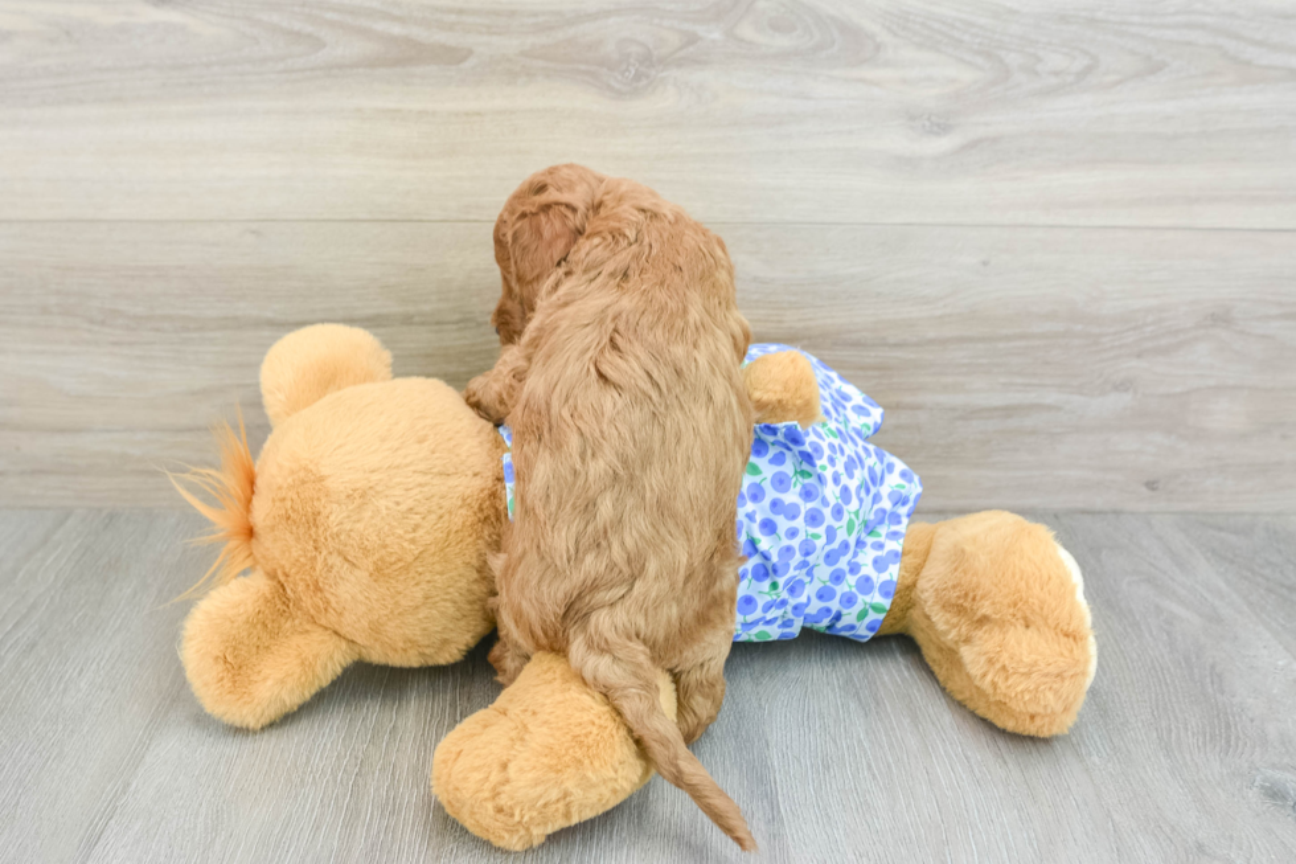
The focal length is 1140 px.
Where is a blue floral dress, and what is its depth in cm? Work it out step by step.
Pixel: (813, 519)
Edges: (810, 626), (817, 360)
Span in the image = sqrt((817 - 810)**2 + (626 - 360)**2) = 266 px
True span ~ 14.5 cm
Distance = focal length * true span / span in the image = 1140 * 14.5 / 266 = 62.1 cm
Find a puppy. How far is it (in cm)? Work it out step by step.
Pixel: (619, 451)
Edges: (593, 171), (746, 848)
Span in the image = sqrt((746 - 593)**2 + (848 - 171)**2) = 694 px
True span ~ 32.2 cm
Distance = focal length * true span / span in the image = 1140 * 32.2 / 694 = 52.9 cm
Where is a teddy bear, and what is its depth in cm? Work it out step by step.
Pixel: (438, 523)
Edges: (220, 556), (1086, 609)
Span in the image = sqrt((1086 - 220)**2 + (609 - 556)**2) = 868 px
True span ~ 44.7 cm
Distance = focal length * true span / span in the image = 1140 * 44.7 / 868 = 58.7 cm
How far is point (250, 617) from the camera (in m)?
0.58
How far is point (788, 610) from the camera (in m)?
0.62
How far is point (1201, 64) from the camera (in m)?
0.71
